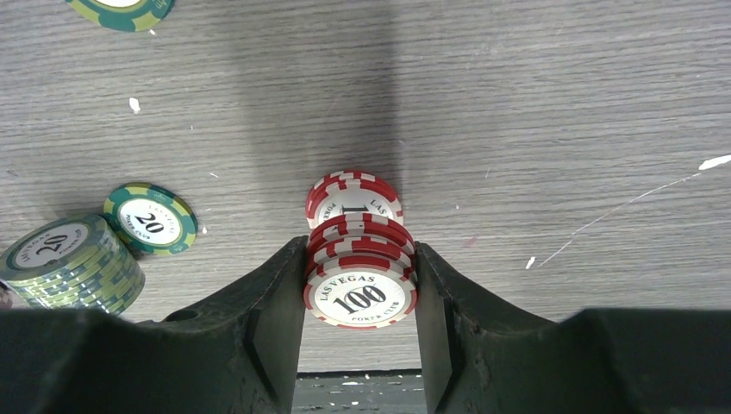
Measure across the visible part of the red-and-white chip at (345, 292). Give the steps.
True span ≈ 3.7 cm
Edge pixels: (304, 292), (415, 292)
Span in pixels = 415 - 304 = 111 px
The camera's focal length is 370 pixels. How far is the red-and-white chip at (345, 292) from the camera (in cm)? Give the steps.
Depth = focal length * true span / span in pixels = 370 * 3.7 / 111 = 12.3 cm
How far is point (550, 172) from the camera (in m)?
0.154
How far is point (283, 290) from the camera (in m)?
0.099
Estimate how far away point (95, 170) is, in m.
0.155
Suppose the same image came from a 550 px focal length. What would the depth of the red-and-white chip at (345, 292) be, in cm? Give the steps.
Depth = focal length * true span / span in pixels = 550 * 3.7 / 111 = 18.3 cm
